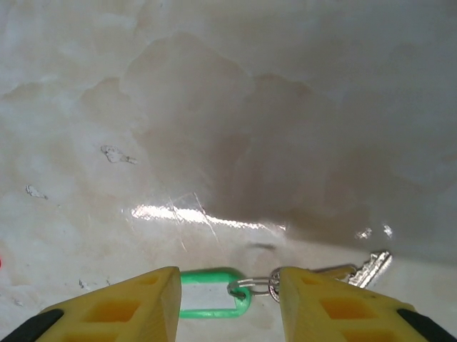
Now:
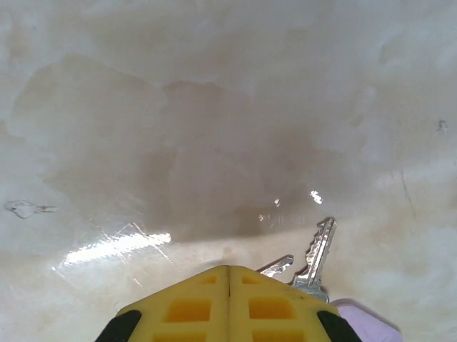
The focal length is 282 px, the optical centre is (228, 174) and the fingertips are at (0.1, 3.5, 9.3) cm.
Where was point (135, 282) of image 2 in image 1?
[181, 246]
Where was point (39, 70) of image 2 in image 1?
[155, 41]
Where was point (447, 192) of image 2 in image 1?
out of view
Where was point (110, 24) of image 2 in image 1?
[222, 11]
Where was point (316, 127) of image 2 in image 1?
[399, 153]
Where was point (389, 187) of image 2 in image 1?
out of view
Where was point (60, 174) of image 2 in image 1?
[147, 133]
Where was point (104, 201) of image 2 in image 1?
[175, 167]
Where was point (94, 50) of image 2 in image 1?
[203, 31]
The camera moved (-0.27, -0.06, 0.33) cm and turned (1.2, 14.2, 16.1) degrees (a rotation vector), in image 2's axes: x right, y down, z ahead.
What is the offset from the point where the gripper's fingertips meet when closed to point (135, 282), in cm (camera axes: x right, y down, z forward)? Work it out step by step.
Same point in image 1: (181, 246)
Lens distortion: small
Without the rotation = (181, 246) rotated by (-1.2, -14.2, -16.1) degrees = (130, 279)
Shift in x = 130 - 135 = -5 px, too small to triangulate
Depth by eye ≈ 11.2 cm
Right of the camera = (x - centre x) × depth / focal length = (135 - 228) × 11.2 / 282 = -3.7 cm
Down from the camera = (y - centre y) × depth / focal length = (282 - 174) × 11.2 / 282 = 4.3 cm
Offset = (right, down, depth) - fingertips = (-3.7, 4.3, 11.2) - (0.1, 3.5, 9.3) = (-3.8, 0.8, 1.9) cm
Between the fingers? maybe
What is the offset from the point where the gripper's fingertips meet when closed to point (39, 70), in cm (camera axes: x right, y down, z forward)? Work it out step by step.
Same point in image 1: (155, 41)
Lens distortion: small
Without the rotation = (155, 41) rotated by (-1.2, -14.2, -16.1) degrees = (37, 71)
Shift in x = 37 - 39 = -2 px, too small to triangulate
Depth by eye ≈ 8.5 cm
Right of the camera = (x - centre x) × depth / focal length = (39 - 228) × 8.5 / 282 = -5.7 cm
Down from the camera = (y - centre y) × depth / focal length = (70 - 174) × 8.5 / 282 = -3.1 cm
Offset = (right, down, depth) - fingertips = (-5.7, -3.1, 8.5) - (0.1, 3.5, 9.3) = (-5.8, -6.6, -0.8) cm
Between the fingers? no
